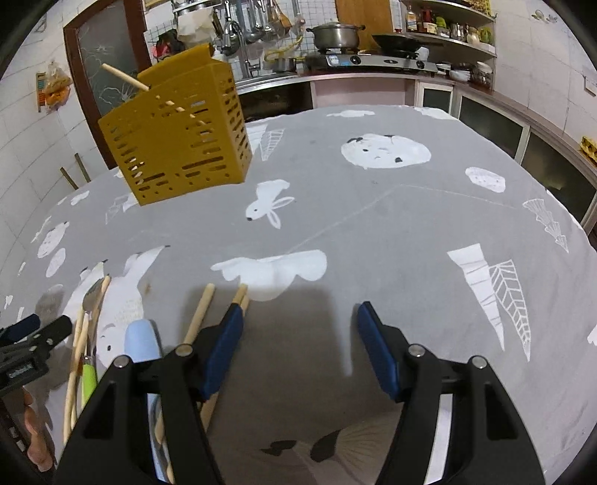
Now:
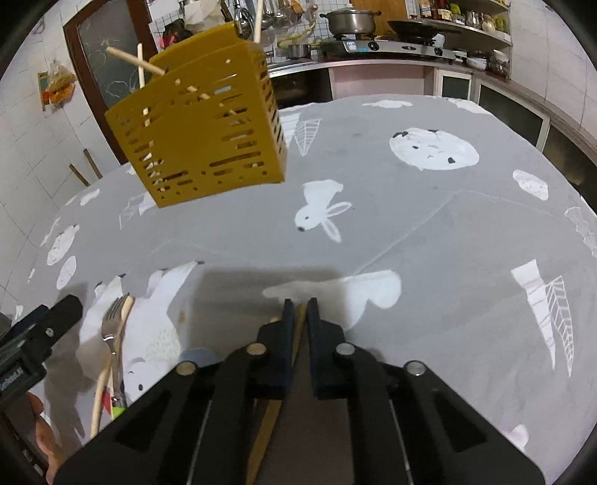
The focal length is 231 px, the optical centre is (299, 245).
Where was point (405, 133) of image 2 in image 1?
[359, 139]
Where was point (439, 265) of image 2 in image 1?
[366, 247]
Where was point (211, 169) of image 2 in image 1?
[183, 172]
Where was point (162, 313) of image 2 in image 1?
[133, 287]
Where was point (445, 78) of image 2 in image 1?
[426, 91]
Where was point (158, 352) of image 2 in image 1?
[126, 318]
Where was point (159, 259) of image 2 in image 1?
[135, 245]
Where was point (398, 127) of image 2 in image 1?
[354, 133]
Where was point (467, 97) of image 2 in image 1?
[448, 108]
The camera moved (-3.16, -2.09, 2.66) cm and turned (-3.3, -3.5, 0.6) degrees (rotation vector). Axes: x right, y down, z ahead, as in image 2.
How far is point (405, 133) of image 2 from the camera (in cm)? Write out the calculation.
In image 1: (359, 139)
Lens distortion: too large to triangulate
Depth by eye ≈ 22.5 cm
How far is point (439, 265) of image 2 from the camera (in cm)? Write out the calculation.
In image 1: (366, 247)
Lens distortion: too large to triangulate
Depth by eye ≈ 12.4 cm
